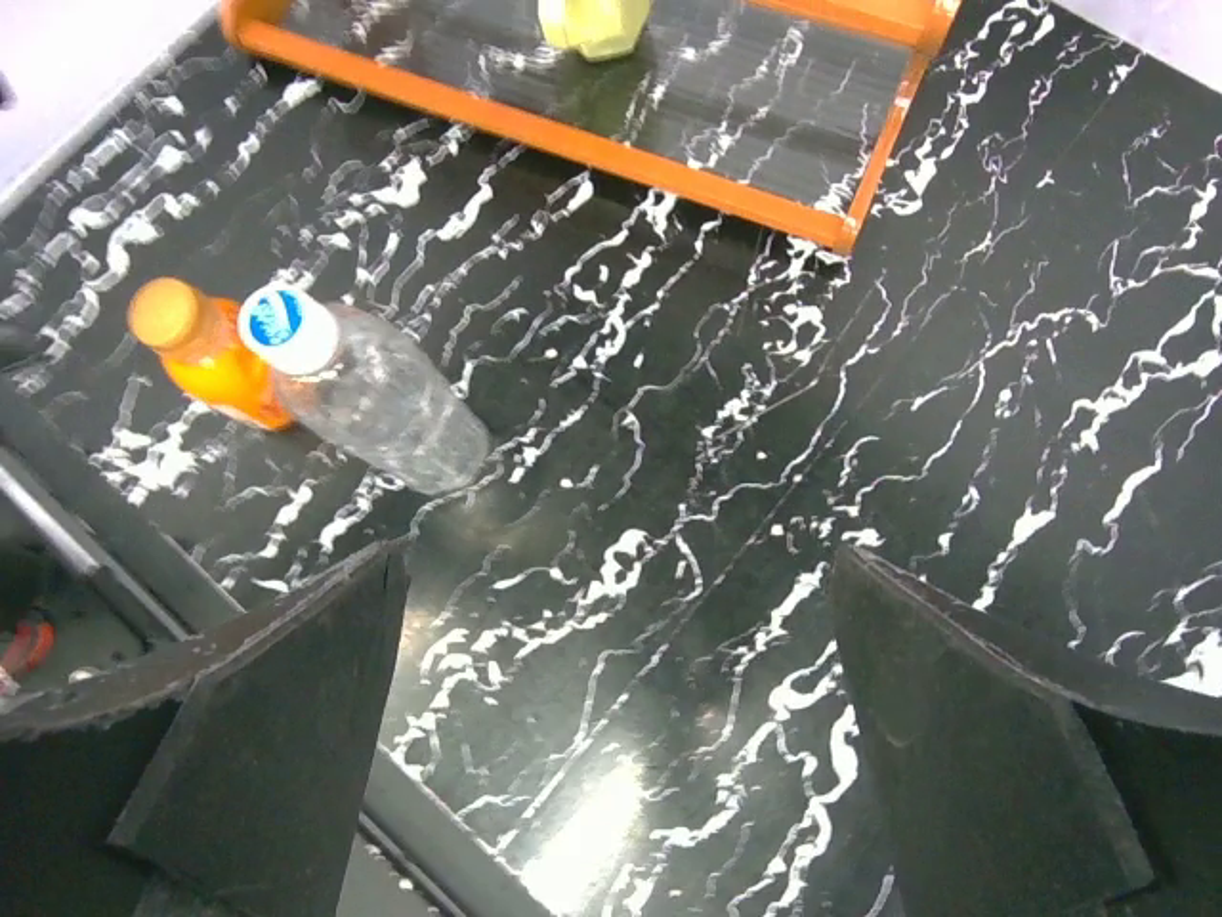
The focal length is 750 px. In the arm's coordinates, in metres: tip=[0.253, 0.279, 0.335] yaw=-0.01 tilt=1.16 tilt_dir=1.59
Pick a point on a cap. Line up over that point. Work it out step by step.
Cap: at (287, 325)
Spot straight below the gripper: (657, 649)
Gap right in the picture ≈ -0.134 m
Gap up in the picture ≈ 0.113 m
Picture right, in the arm's axes = (cos(yaw), sin(yaw)) = (cos(-0.01), sin(-0.01)) = (1.000, -0.010)
Picture up, in the arm's axes = (-sin(yaw), cos(yaw)) = (0.010, 1.000)
Move = gap right × picture right + gap up × picture up = -0.134 × (1.000, -0.010) + 0.113 × (0.010, 1.000) = (-0.133, 0.114) m
Goal = tip + move = (0.253, 0.279) + (-0.133, 0.114) = (0.120, 0.393) m
Length of the move = √((-0.133)² + 0.114²) = 0.175 m
Lined up before moving (within 0.02 m)? 0.175 ≥ 0.02, so no
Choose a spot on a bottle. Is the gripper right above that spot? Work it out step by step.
Bottle: at (358, 383)
Spot straight below the gripper: (657, 649)
Gap right in the picture ≈ -0.125 m
Gap up in the picture ≈ 0.109 m
Picture right, in the arm's axes = (cos(yaw), sin(yaw)) = (cos(-0.01), sin(-0.01)) = (1.000, -0.010)
Picture up, in the arm's axes = (-sin(yaw), cos(yaw)) = (0.010, 1.000)
Move = gap right × picture right + gap up × picture up = -0.125 × (1.000, -0.010) + 0.109 × (0.010, 1.000) = (-0.124, 0.110) m
Goal = tip + move = (0.253, 0.279) + (-0.124, 0.110) = (0.129, 0.389) m
Length of the move = √((-0.124)² + 0.110²) = 0.166 m
Lined up (within 0.02 m)? 0.166 ≥ 0.02, so no
